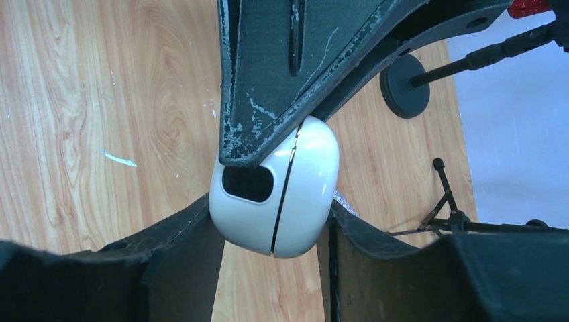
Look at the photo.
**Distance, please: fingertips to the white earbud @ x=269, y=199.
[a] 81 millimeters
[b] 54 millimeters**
b

